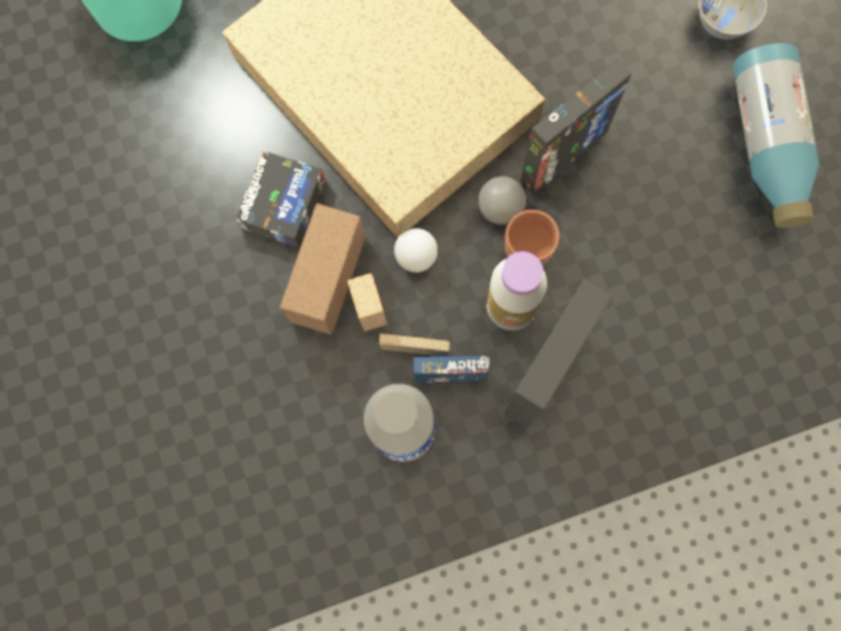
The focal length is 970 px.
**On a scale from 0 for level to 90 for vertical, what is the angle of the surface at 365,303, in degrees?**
0

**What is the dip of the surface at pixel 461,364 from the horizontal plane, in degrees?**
1

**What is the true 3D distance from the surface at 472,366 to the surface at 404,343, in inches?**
2.4

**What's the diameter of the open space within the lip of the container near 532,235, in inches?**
1.6

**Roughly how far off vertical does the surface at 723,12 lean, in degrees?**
90

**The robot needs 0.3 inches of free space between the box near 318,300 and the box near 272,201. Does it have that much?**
Yes.

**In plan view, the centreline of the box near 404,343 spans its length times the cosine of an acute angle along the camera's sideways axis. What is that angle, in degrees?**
7

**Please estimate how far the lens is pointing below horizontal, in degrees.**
78

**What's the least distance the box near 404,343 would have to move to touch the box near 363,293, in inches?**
0.5

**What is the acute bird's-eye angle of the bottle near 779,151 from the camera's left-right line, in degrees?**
85

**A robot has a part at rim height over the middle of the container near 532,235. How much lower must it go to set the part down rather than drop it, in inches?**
1.1

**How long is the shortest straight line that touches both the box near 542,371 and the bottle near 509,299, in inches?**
0.8

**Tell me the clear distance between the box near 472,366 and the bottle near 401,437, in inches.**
0.6

